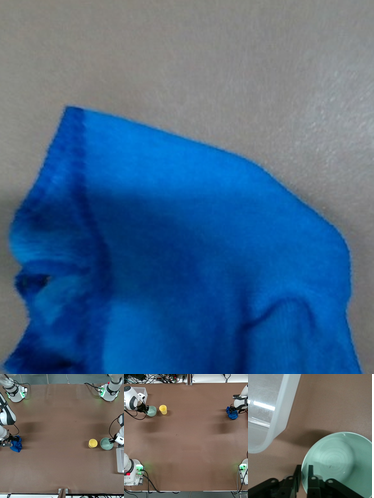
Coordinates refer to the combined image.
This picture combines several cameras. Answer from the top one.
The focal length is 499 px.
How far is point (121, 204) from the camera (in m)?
0.16
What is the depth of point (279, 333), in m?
0.15
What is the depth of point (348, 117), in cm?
16.9
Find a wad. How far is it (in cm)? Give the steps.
Location: (197, 320)
Edge pixels: (25, 332), (354, 347)
Size in the image = √((354 - 25)² + (347 - 332)²) = 329 px
Actual size ≈ 10.8 cm
Distance = focal length × actual size / size in the image = 499 × 10.8 / 329 = 16.4 cm
